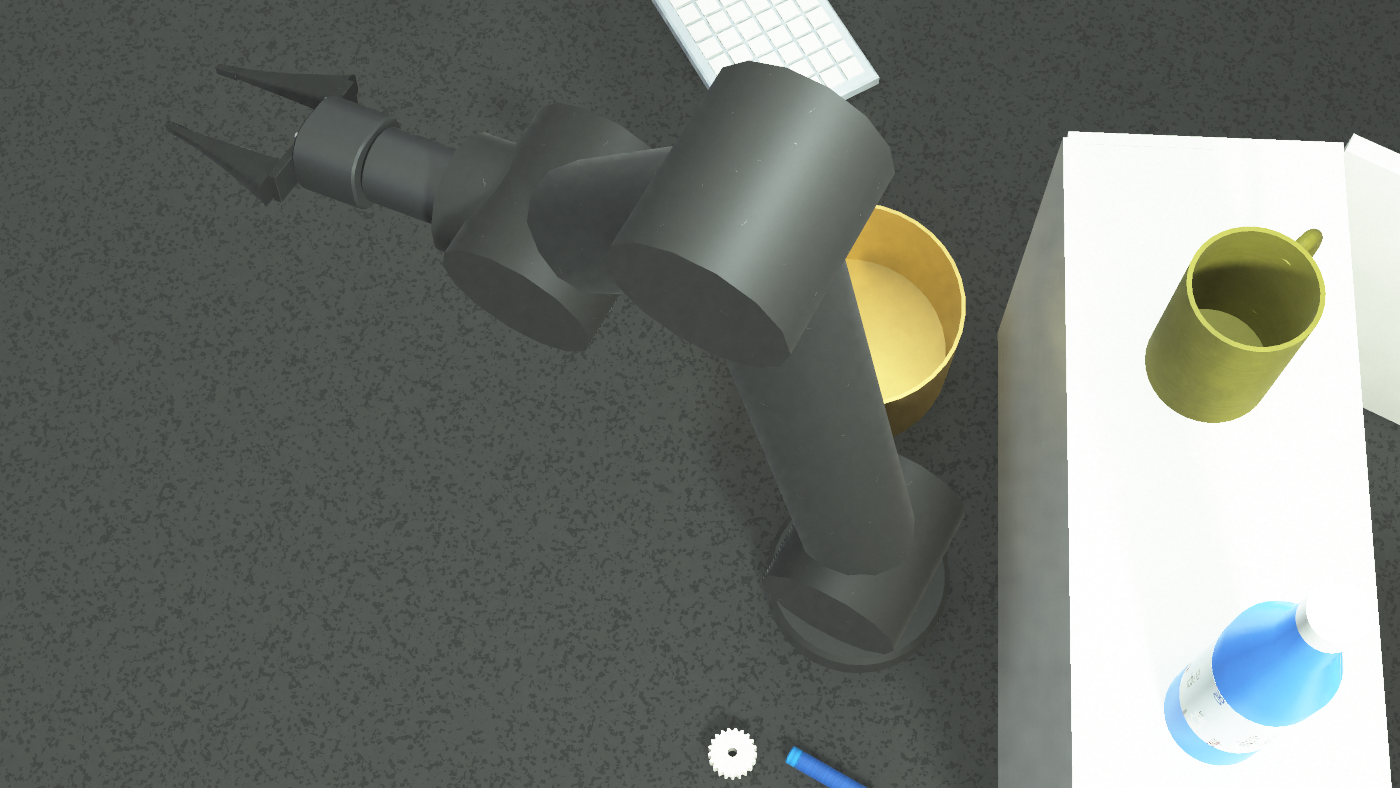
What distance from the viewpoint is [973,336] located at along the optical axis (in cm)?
148.9

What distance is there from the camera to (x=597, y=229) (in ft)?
3.284

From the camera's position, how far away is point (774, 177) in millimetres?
879

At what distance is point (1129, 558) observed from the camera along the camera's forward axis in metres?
1.088

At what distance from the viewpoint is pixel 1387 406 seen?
1436mm

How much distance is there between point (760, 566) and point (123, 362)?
543 mm

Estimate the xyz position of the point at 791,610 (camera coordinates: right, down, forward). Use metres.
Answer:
(0.067, 0.158, 1.342)

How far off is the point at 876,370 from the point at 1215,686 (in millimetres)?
570

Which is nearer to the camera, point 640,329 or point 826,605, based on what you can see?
point 826,605

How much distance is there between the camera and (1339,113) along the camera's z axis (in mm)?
1555

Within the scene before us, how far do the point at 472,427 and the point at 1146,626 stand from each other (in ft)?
1.978

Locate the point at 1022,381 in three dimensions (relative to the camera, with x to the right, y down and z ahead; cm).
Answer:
(23.2, -0.9, 132.8)

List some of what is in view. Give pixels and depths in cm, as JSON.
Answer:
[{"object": "bottle", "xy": [1265, 673], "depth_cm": 89.8}, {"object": "gear", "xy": [727, 761], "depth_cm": 135.6}]

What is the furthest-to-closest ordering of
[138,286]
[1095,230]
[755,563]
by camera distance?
[138,286], [755,563], [1095,230]

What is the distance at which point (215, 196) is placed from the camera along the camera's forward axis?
5.079ft

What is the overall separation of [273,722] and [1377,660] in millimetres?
787

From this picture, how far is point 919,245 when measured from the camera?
1442 mm

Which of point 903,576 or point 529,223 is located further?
point 903,576
